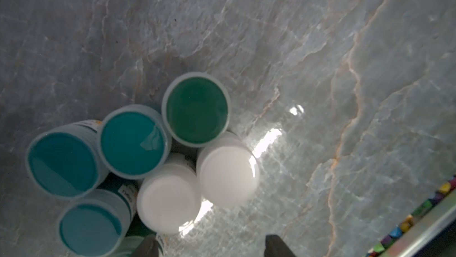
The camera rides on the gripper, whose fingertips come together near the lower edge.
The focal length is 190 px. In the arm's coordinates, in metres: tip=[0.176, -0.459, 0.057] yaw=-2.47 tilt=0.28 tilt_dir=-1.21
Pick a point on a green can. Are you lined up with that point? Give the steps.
Green can: pixel (196, 109)
Where the gripper would land: (203, 201)
Offset right in the picture ≈ -0.004 m
Offset up in the picture ≈ 0.064 m
Picture right, in the arm's axes = (cos(yaw), sin(yaw)) = (cos(-2.47), sin(-2.47)) = (-0.783, -0.622)
Picture up, in the arm's axes = (-sin(yaw), cos(yaw)) = (0.622, -0.783)
Move = offset right * picture right + offset up * picture up = -0.004 * (-0.783, -0.622) + 0.064 * (0.622, -0.783) = (0.043, -0.048) m
New position = tip + move = (0.176, -0.459) + (0.043, -0.048) = (0.219, -0.507) m
Length of the move = sqrt(0.043^2 + (-0.048)^2) = 0.064 m
Lined up (within 0.02 m)? 0.064 >= 0.02, so no
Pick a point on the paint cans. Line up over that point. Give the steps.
Paint cans: pixel (133, 141)
Where the gripper would land: (203, 201)
Offset right in the picture ≈ -0.035 m
Offset up in the picture ≈ 0.049 m
Picture right, in the arm's axes = (cos(yaw), sin(yaw)) = (cos(-2.47), sin(-2.47)) = (-0.783, -0.622)
Picture up, in the arm's axes = (-sin(yaw), cos(yaw)) = (0.622, -0.783)
Move = offset right * picture right + offset up * picture up = -0.035 * (-0.783, -0.622) + 0.049 * (0.622, -0.783) = (0.058, -0.017) m
New position = tip + move = (0.176, -0.459) + (0.058, -0.017) = (0.234, -0.476) m
Length of the move = sqrt(0.058^2 + (-0.017)^2) = 0.060 m
Lined up before moving (within 0.02 m)? 0.060 >= 0.02, so no
